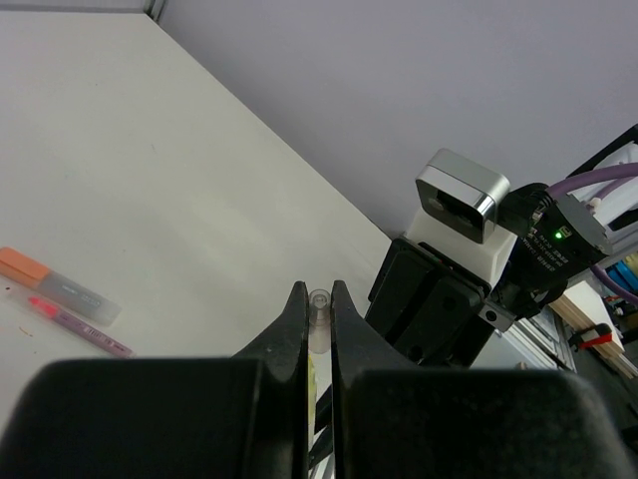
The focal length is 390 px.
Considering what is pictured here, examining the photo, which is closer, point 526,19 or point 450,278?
point 450,278

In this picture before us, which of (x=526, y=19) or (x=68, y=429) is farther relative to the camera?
(x=526, y=19)

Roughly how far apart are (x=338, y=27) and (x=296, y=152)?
0.870ft

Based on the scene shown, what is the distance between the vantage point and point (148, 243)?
464mm

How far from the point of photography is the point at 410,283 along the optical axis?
0.218 metres

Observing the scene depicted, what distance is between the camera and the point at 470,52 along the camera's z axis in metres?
0.681

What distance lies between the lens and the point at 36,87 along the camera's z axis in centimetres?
50.2

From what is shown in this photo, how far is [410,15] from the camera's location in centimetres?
68.6

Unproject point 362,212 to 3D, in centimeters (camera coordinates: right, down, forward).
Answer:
(8.6, -6.7, 89.6)

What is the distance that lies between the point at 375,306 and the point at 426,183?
0.076 meters

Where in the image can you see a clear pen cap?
(319, 317)

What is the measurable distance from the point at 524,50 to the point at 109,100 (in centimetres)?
67.1

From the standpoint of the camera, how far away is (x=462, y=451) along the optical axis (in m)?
0.030

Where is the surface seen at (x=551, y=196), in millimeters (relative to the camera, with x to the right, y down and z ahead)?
(120, -24, 205)

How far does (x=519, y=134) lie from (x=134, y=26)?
0.750 meters

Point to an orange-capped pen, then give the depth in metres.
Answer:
(58, 288), 0.361 metres

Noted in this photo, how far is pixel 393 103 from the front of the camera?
76.5cm

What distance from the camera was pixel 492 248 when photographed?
0.209 meters

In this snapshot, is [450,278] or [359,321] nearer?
[359,321]
